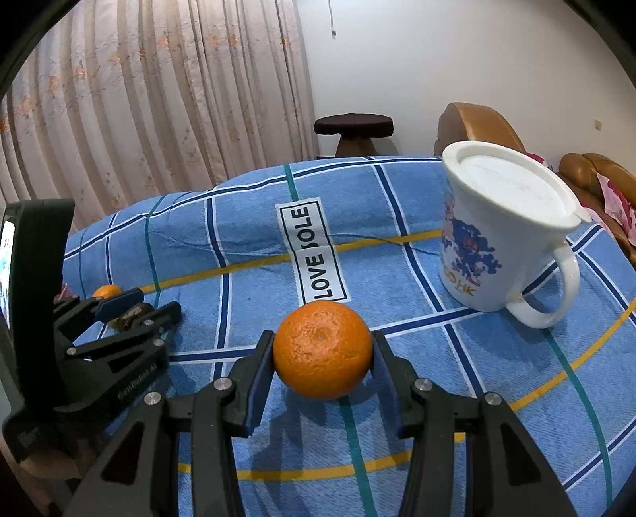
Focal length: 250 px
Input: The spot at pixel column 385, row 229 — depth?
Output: 19.4 centimeters.
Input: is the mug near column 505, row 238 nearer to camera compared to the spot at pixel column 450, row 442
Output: No.
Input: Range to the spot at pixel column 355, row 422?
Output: 11.3 centimeters.
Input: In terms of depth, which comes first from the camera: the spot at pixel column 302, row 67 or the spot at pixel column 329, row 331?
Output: The spot at pixel column 329, row 331.
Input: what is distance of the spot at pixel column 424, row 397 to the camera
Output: 6.7 centimeters.
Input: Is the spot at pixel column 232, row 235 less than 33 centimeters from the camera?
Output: Yes.
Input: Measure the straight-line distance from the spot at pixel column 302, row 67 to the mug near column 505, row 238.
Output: 231.4 centimeters.
